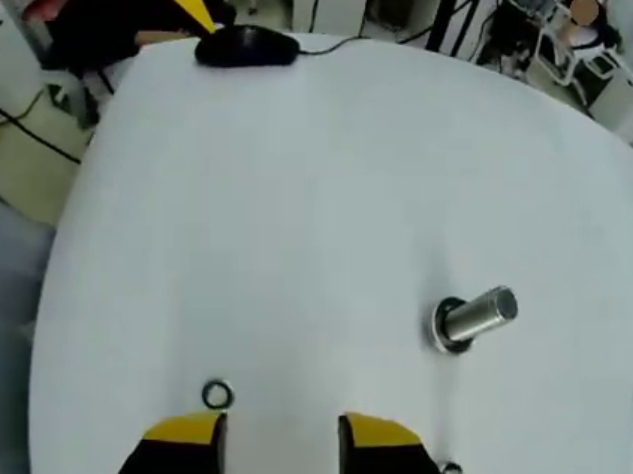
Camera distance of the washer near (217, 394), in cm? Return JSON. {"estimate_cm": 15.2}
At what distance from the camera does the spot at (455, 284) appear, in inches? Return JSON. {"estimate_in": 7.9}
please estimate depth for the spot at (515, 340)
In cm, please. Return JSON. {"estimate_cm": 18.8}
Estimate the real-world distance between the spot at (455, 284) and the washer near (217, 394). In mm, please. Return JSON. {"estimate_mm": 166}
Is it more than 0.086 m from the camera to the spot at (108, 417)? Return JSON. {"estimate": true}
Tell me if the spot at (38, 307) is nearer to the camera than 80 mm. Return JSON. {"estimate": false}
